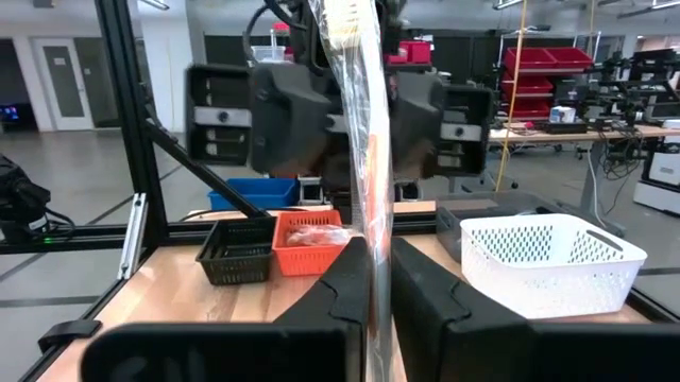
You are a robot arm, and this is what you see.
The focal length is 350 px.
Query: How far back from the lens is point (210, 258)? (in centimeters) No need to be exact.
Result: 54
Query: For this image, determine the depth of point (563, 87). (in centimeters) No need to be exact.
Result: 349
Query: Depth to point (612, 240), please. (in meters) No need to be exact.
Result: 0.46
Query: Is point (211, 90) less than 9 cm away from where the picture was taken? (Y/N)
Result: N.
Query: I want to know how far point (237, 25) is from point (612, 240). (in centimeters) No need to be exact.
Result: 496
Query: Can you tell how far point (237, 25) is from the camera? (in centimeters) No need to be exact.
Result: 451
